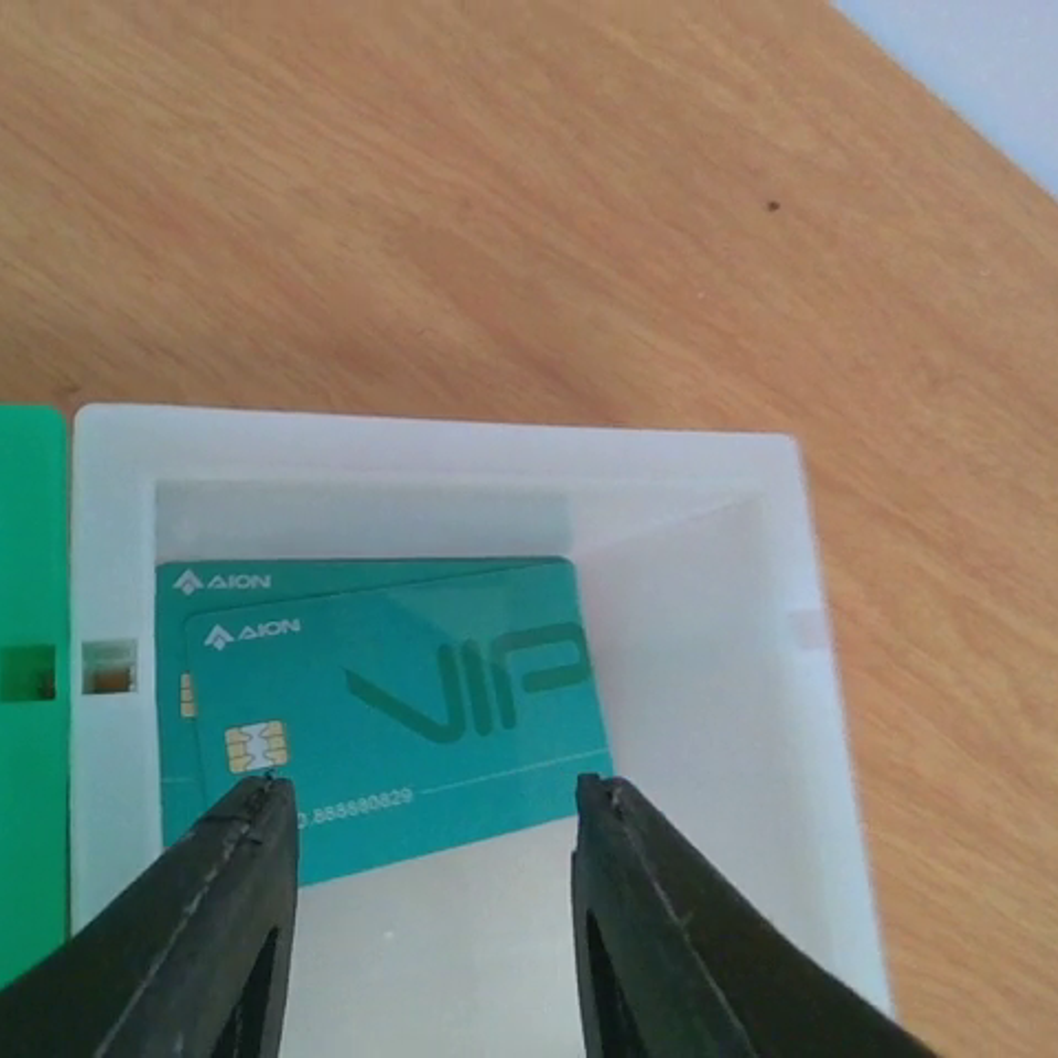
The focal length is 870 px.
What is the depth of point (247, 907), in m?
0.079
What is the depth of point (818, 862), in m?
0.139
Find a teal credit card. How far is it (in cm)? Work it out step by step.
Pixel: (428, 715)
Edges: (197, 758), (594, 692)
Apparent size = sqrt((594 - 197)^2 + (758 - 692)^2) = 402 px
Actual size ≈ 8.5 cm
Depth = focal length * actual size / apparent size = 870 * 8.5 / 402 = 18.4 cm
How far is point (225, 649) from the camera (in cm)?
16.7
